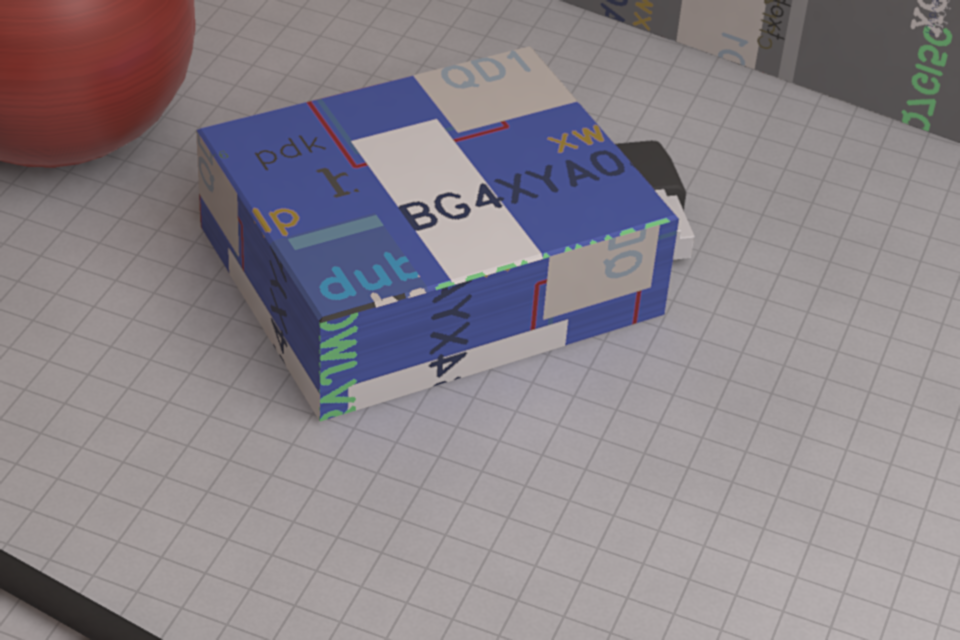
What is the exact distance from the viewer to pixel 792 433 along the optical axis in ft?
1.456

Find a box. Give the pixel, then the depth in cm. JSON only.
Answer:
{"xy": [431, 228], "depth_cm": 44.1}

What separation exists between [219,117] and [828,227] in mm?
149

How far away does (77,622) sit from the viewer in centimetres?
39.0

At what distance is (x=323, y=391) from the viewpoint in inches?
17.01

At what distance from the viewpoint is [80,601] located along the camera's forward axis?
392 millimetres

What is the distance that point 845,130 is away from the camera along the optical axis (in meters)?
0.523

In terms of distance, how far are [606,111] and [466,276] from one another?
10.8cm

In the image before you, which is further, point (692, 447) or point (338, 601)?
point (692, 447)

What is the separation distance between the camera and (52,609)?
1.287 feet

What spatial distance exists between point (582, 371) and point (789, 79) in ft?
0.402

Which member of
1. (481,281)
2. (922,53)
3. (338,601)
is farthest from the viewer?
(922,53)

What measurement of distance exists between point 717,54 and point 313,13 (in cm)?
10.5

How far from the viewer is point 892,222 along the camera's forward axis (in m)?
0.498

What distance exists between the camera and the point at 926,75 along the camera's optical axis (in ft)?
1.688

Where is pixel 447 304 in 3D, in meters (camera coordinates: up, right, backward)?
(0.003, -0.007, -0.433)

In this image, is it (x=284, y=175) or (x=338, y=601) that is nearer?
(x=338, y=601)

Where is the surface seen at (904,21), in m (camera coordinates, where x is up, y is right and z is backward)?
(0.072, 0.102, -0.509)
